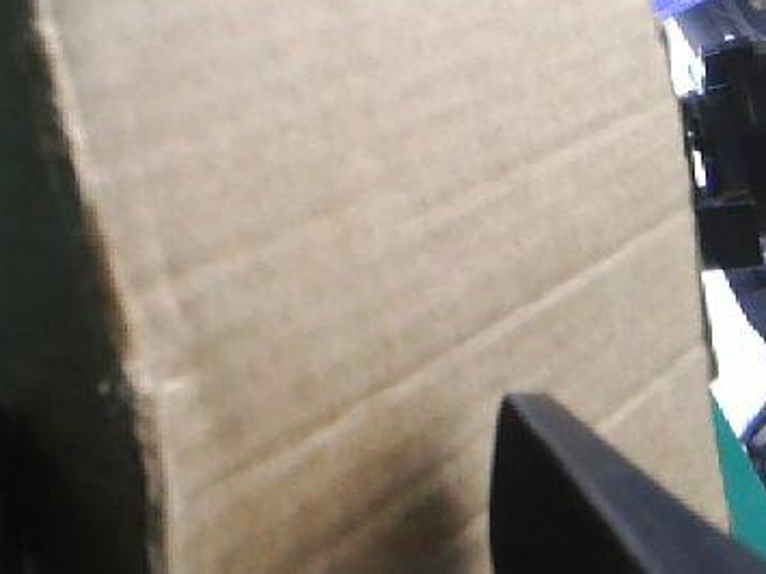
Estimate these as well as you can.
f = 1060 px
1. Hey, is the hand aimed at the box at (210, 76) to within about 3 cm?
No.
